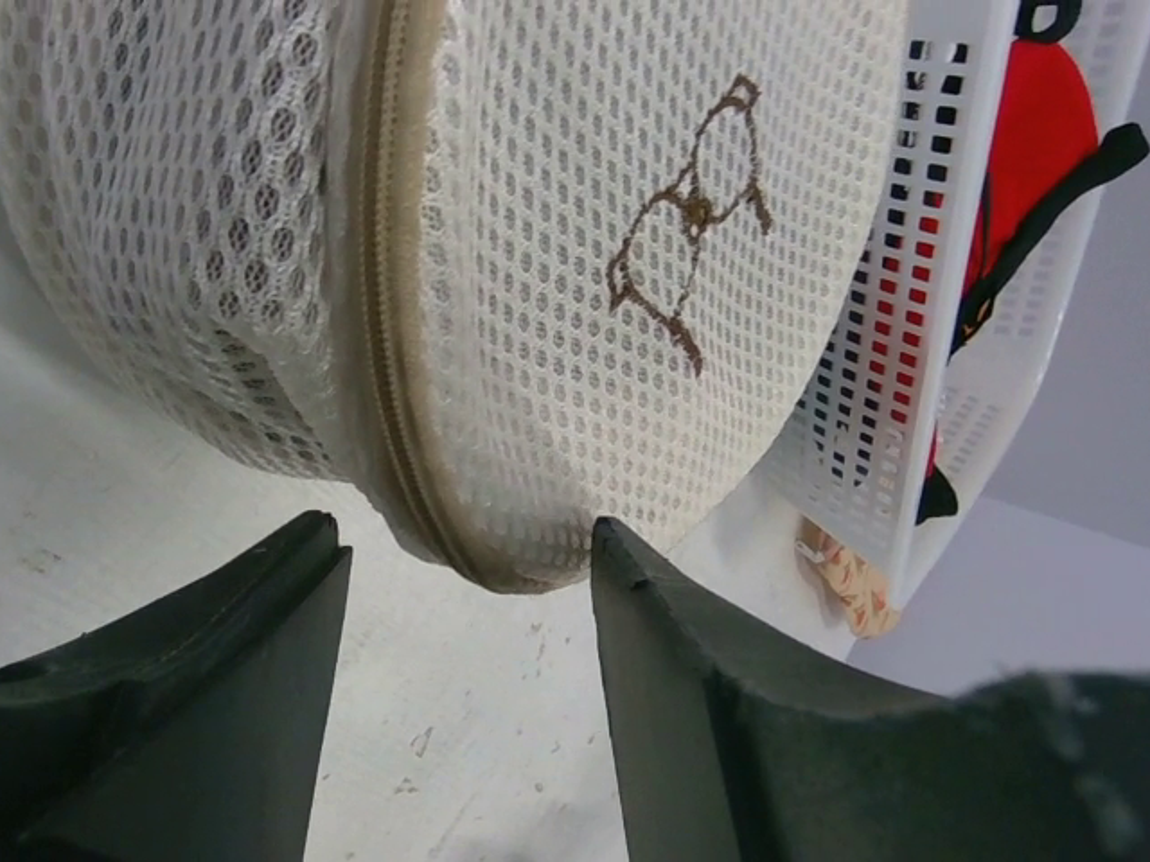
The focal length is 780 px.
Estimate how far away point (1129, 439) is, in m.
0.717
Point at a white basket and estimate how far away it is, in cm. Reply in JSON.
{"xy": [888, 390], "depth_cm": 35.1}
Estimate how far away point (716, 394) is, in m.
0.168
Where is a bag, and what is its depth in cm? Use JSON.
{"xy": [444, 237], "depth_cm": 9.9}
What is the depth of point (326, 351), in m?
0.102
